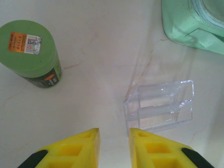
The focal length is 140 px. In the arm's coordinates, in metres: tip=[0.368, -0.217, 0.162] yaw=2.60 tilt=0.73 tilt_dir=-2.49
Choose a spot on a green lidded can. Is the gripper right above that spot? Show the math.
Green lidded can: at (31, 52)
Where the gripper would land: (87, 123)
Gap right in the picture ≈ -0.066 m
Gap up in the picture ≈ 0.069 m
Picture right, in the arm's axes = (cos(yaw), sin(yaw)) = (cos(2.60), sin(2.60)) = (-0.857, 0.516)
Picture up, in the arm's axes = (-sin(yaw), cos(yaw)) = (-0.516, -0.857)
Move = gap right · picture right + gap up · picture up = -0.066 · (-0.857, 0.516) + 0.069 · (-0.516, -0.857) = (0.021, -0.093) m
Target = tip + move = (0.368, -0.217) + (0.021, -0.093) = (0.389, -0.310) m
Length of the move = √(0.021² + (-0.093)²) = 0.095 m
Lined up (within 0.02 m)? 0.095 ≥ 0.02, so no
